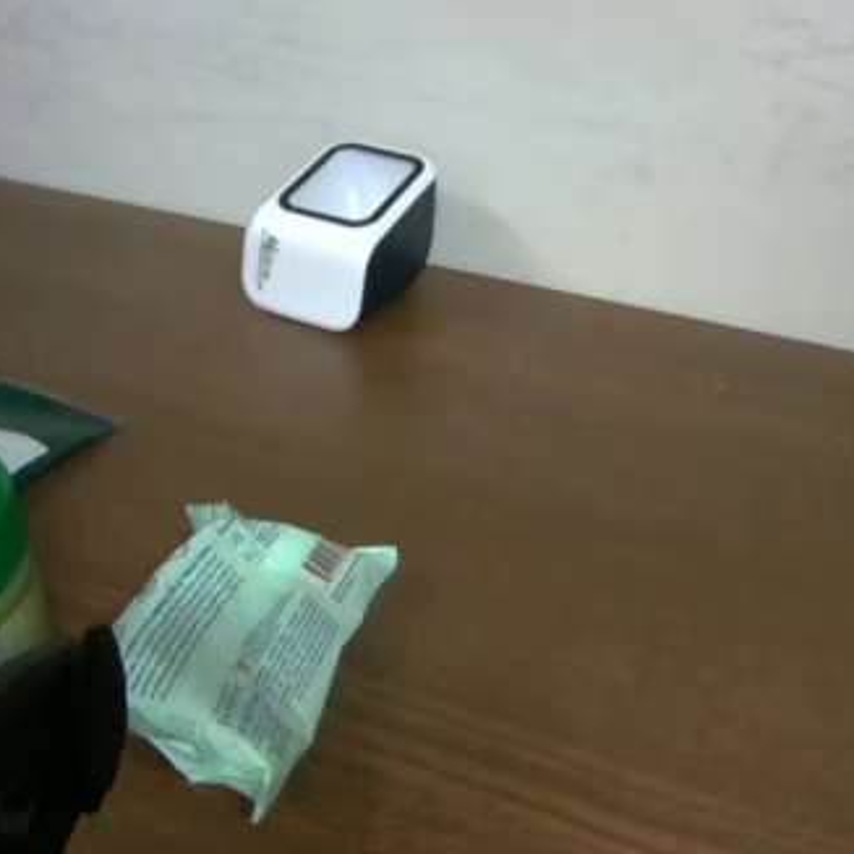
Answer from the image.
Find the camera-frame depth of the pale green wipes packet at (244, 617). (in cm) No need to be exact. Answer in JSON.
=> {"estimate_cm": 28}
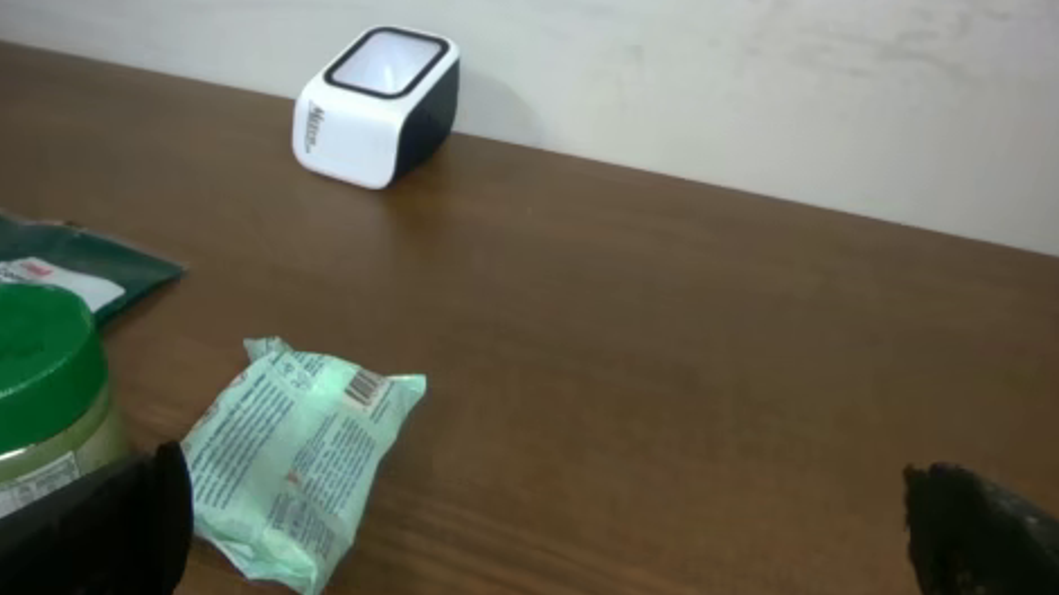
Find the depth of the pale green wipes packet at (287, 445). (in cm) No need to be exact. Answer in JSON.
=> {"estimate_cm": 27}
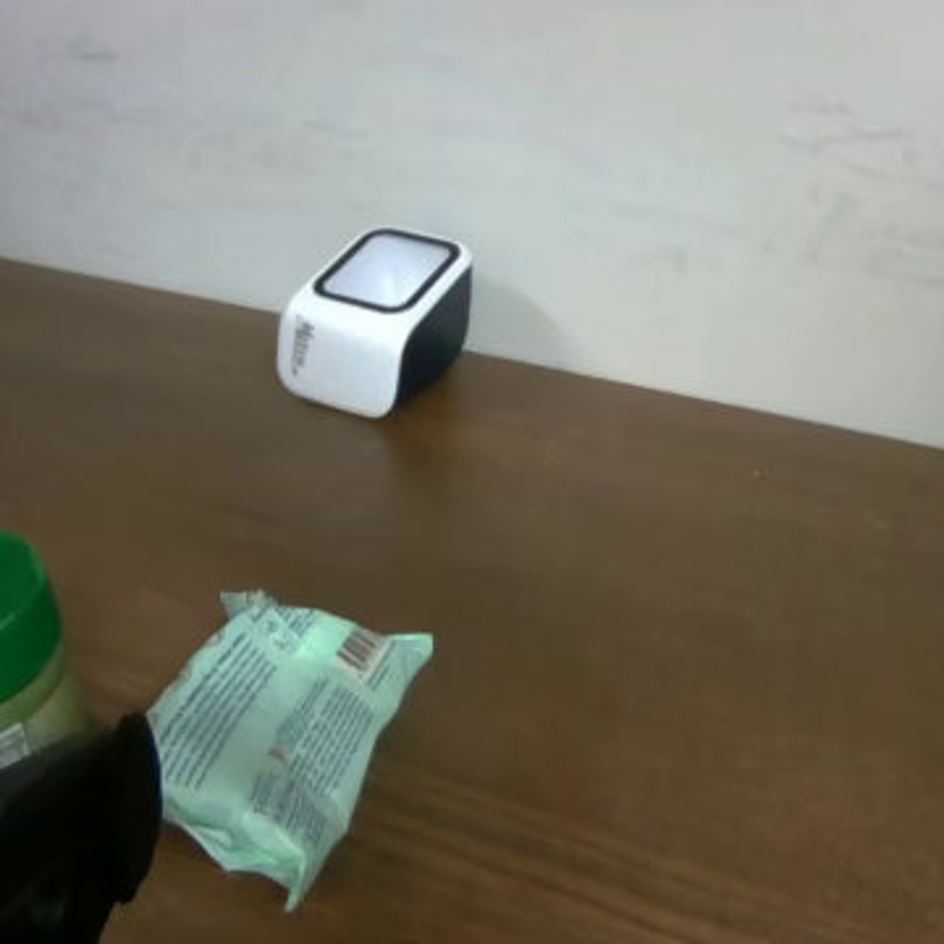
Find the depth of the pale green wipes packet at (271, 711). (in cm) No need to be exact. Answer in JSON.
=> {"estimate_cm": 27}
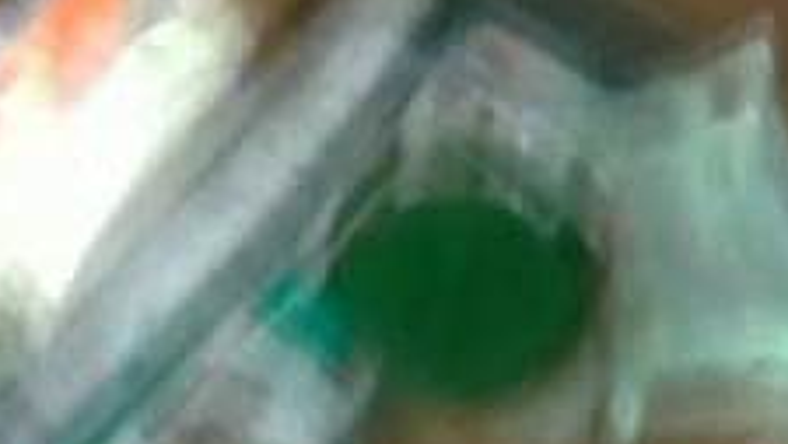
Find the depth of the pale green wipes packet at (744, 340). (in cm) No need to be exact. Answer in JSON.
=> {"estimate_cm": 30}
